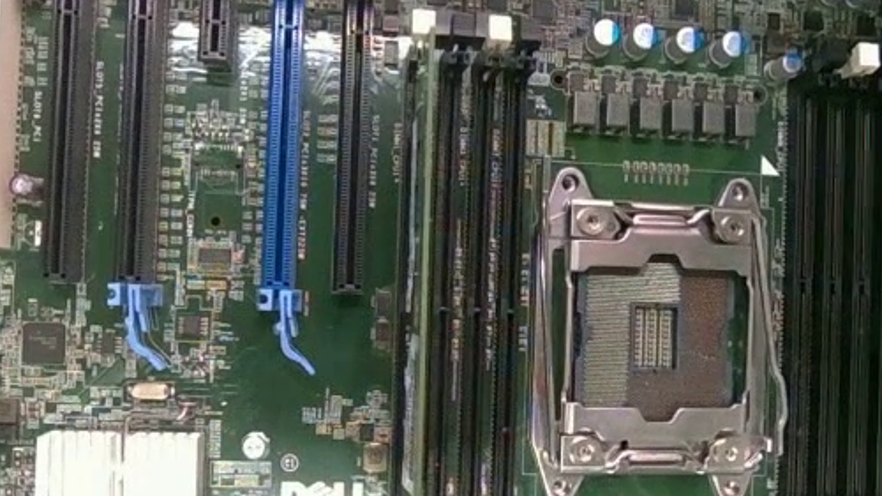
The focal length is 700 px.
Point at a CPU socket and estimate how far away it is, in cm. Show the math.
Pixel: (657, 362)
Opposite edges: (658, 473), (660, 204)
Size in pixels = sqrt((660 - 658)**2 + (473 - 204)**2) = 269 px
Physical size ~ 8.4 cm
Distance from the camera = focal length * physical size / size in pixels = 700 * 8.4 / 269 = 21.9 cm
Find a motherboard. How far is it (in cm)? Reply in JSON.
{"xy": [358, 207], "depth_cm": 21.1}
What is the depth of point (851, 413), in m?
0.223
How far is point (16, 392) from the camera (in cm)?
20.2
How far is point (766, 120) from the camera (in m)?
0.227
